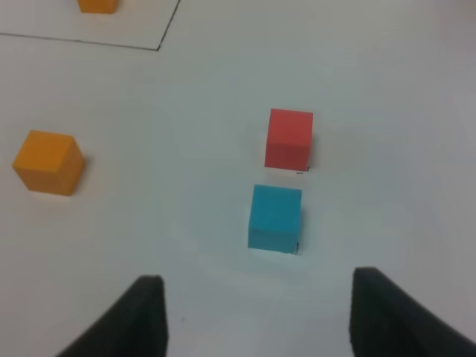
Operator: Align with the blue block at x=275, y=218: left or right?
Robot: right
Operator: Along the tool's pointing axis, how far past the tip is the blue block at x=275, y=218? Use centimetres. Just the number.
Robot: 22.7
